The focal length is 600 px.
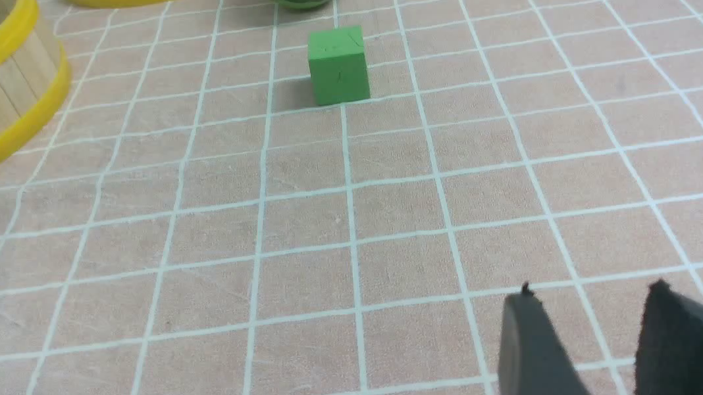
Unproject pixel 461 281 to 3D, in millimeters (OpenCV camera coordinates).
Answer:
(50, 38, 271)

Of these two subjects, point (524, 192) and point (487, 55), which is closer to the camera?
point (524, 192)

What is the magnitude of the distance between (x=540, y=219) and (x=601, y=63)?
0.450 ft

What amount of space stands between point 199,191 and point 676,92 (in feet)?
0.905

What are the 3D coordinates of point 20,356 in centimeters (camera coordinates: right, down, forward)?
(-15.3, 7.4, 27.5)

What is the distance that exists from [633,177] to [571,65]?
102 mm

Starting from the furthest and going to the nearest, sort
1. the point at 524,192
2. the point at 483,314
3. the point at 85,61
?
the point at 85,61, the point at 524,192, the point at 483,314

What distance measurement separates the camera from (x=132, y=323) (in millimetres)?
281

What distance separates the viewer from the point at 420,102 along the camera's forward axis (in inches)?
14.52

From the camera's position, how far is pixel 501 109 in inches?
13.88

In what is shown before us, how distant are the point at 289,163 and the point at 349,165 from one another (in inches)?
1.41

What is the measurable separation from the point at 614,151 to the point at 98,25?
418 mm

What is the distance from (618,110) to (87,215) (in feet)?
0.998

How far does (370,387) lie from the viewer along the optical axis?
241mm

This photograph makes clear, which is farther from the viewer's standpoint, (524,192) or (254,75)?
(254,75)

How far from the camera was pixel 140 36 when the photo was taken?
47.9cm

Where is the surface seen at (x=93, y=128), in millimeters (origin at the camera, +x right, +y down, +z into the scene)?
(-172, -46, 396)

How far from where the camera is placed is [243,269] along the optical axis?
0.294m

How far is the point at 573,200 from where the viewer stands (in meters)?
0.295

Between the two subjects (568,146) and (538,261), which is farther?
(568,146)

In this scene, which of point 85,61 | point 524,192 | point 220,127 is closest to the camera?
point 524,192

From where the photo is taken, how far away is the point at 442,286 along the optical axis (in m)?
0.270

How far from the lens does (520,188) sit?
0.306 meters
